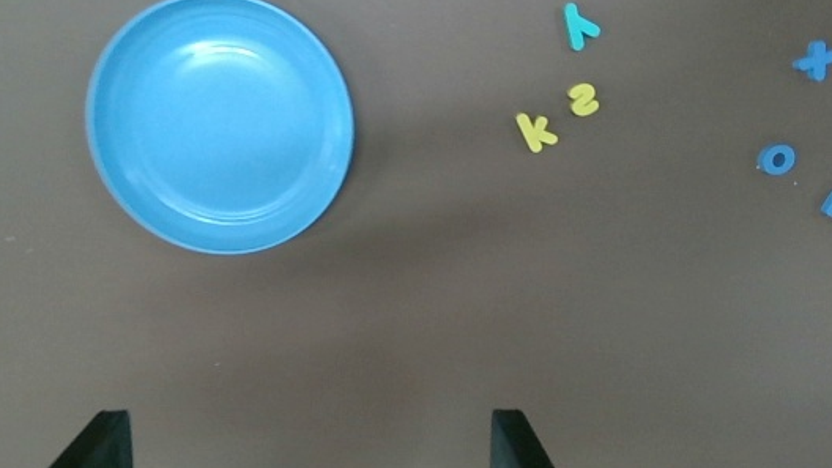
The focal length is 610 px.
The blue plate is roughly 19.7 cm across.
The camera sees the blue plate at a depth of 47.2 cm.
